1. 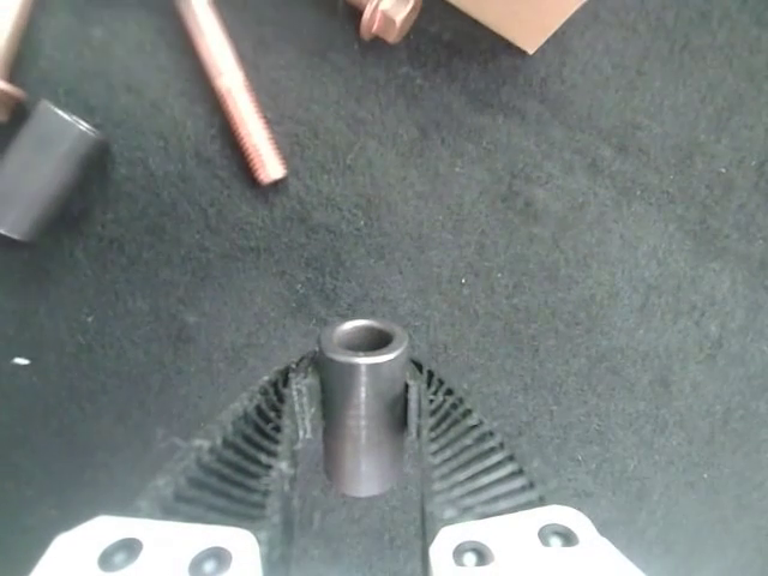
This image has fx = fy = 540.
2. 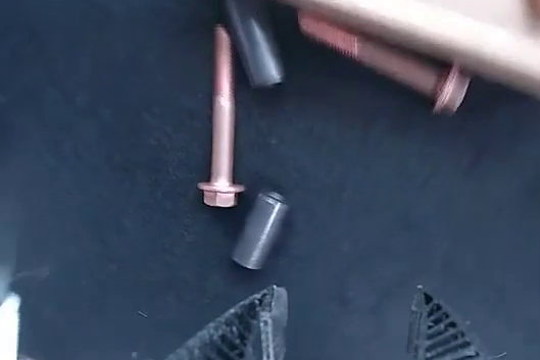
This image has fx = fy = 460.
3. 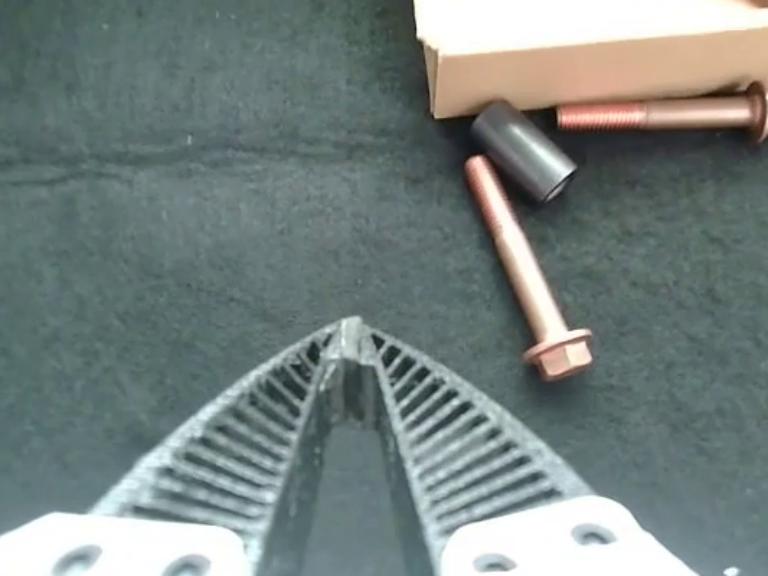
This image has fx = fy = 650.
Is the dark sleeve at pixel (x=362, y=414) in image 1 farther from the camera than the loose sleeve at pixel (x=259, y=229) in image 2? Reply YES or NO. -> NO
